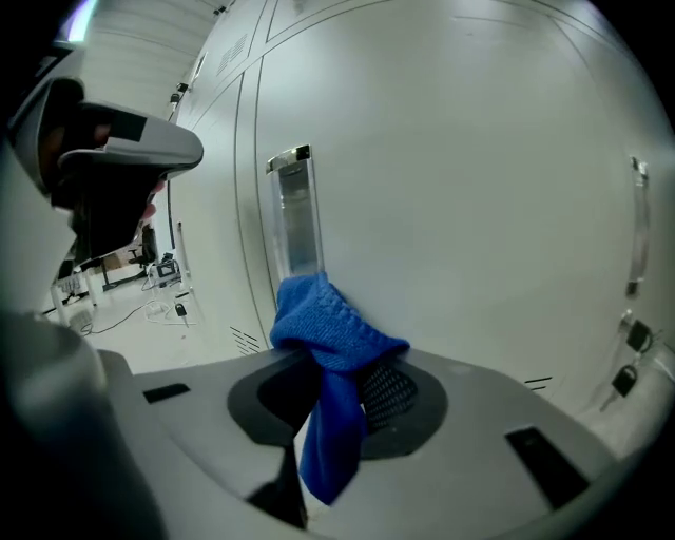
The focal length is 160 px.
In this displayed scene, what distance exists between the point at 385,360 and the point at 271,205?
0.131 m

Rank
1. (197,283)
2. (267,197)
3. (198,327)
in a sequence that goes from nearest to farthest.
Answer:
(267,197) < (197,283) < (198,327)

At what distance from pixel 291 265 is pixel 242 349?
0.183 metres

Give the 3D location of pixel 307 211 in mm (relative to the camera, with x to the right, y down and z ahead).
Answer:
(-22, -37, 103)

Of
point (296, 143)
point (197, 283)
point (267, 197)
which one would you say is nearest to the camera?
point (296, 143)

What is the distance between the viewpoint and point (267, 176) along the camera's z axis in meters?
0.110

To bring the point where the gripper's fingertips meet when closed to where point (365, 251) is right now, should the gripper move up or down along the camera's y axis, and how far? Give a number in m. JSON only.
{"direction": "up", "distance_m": 0.062}

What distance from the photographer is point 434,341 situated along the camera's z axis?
0.295ft

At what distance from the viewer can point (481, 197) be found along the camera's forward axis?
6.1 cm

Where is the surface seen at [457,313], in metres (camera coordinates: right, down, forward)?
(0.070, 0.028, 0.080)

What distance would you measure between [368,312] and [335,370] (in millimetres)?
42

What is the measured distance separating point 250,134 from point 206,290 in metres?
0.227

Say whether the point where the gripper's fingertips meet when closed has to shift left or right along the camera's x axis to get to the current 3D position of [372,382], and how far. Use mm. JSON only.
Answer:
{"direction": "right", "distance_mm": 27}

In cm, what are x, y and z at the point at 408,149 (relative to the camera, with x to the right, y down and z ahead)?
(3.7, -6.3, 7.0)

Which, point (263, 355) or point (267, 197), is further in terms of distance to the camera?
point (267, 197)

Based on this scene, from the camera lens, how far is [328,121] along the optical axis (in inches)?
3.21

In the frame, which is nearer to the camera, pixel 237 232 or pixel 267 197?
pixel 267 197

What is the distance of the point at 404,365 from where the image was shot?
0.067 meters

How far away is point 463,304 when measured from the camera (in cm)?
7.8

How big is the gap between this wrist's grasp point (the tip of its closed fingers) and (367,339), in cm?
3.4

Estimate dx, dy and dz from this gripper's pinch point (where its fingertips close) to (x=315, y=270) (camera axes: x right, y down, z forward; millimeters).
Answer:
(-9, -50, 3)

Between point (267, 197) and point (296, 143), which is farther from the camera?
point (267, 197)

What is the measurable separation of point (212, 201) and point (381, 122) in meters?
0.190

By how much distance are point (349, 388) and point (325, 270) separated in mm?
77

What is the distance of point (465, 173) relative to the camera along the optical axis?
0.062m

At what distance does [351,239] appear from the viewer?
9.6 cm

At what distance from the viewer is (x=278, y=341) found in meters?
0.090
